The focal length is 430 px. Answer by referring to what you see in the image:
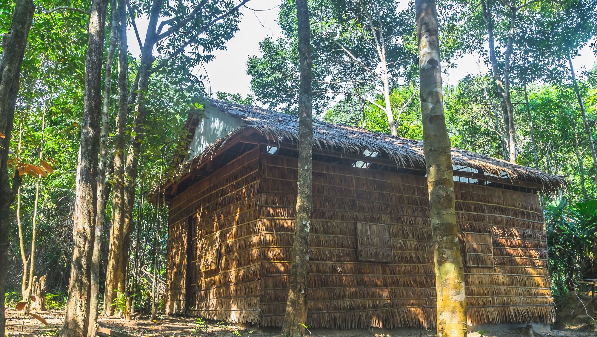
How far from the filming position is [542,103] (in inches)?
634

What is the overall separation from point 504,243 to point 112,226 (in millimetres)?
7310

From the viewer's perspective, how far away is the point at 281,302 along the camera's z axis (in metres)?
5.88

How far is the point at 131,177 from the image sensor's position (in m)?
7.20

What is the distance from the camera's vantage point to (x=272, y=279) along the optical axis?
588cm

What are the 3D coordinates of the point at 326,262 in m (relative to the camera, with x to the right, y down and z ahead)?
(0.42, 1.40, 6.34)

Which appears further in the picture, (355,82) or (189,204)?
(355,82)

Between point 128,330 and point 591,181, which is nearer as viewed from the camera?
point 128,330

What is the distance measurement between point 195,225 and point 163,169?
141 centimetres

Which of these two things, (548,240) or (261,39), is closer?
(548,240)

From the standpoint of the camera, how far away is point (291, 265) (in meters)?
5.01

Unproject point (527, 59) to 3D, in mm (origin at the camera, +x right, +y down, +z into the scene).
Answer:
(7062, -3372, 13156)

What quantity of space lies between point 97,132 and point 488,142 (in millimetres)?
17701

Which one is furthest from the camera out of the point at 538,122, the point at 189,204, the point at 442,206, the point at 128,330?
the point at 538,122

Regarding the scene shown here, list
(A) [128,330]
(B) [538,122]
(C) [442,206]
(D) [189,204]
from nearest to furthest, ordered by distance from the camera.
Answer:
(C) [442,206]
(A) [128,330]
(D) [189,204]
(B) [538,122]

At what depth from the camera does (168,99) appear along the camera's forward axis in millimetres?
6754

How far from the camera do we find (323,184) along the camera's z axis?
6.71 meters

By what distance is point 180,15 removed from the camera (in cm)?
933

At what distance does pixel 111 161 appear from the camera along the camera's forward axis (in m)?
9.02

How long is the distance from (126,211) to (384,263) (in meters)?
4.55

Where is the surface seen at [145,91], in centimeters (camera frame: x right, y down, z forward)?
(-268, -135, 748)

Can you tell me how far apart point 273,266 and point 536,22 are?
11549 mm

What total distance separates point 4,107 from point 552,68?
46.4 ft
